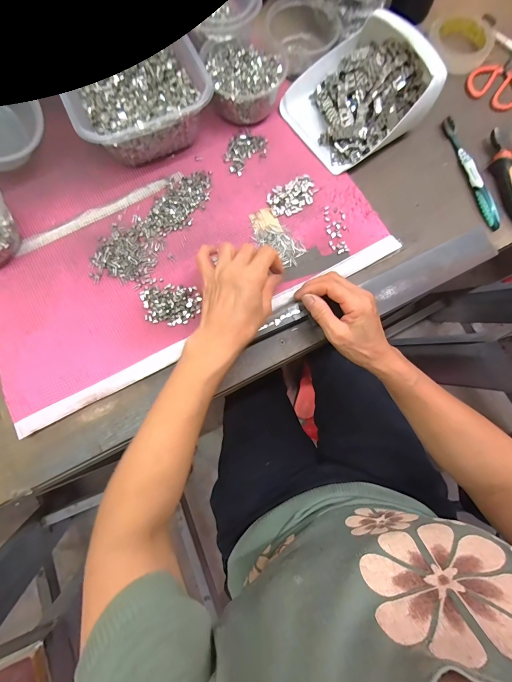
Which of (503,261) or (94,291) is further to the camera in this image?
(503,261)

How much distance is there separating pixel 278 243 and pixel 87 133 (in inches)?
10.23

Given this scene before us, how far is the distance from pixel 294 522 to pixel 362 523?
0.348ft

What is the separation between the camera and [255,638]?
0.213 metres

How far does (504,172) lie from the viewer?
434 mm

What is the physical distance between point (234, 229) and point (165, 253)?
98mm

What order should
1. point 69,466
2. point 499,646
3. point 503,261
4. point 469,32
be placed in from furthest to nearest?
point 503,261, point 469,32, point 69,466, point 499,646

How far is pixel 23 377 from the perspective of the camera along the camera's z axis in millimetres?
369

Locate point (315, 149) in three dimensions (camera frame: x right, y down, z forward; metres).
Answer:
(0.086, -0.278, 0.446)

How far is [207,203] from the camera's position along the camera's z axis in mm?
422

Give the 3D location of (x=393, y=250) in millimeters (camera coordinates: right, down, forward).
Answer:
(184, -121, 412)

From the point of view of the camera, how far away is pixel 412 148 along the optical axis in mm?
460

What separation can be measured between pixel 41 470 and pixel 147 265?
0.279 metres

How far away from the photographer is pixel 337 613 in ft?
0.721

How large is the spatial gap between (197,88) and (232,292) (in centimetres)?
28.6

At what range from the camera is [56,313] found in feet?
1.273

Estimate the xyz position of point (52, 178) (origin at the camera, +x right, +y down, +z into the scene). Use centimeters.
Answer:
(-27.9, -22.3, 42.2)

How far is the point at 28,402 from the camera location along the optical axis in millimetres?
363

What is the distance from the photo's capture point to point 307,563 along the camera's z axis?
0.902 feet

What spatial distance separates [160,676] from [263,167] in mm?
518

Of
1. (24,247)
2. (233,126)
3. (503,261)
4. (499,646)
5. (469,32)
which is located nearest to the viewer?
(499,646)

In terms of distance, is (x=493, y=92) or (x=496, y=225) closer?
(x=496, y=225)

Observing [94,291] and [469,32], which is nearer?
[94,291]
